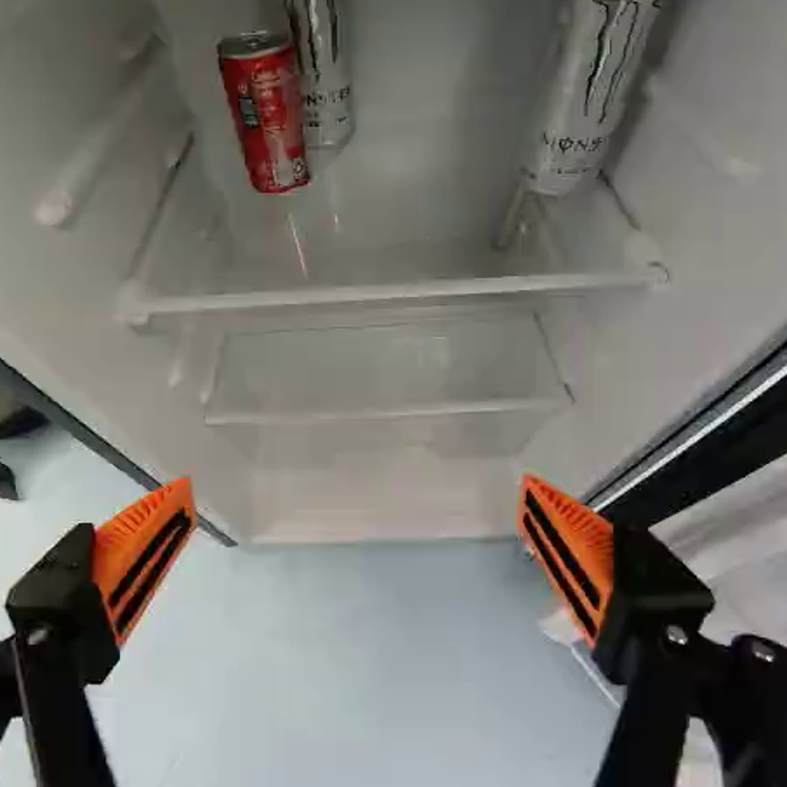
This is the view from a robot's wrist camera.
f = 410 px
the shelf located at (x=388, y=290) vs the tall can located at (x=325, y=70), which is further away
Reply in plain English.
That's the tall can.
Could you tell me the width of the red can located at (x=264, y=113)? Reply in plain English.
My estimate is 2.1 in.
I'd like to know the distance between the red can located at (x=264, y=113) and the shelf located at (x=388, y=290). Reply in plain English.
approx 6.6 in
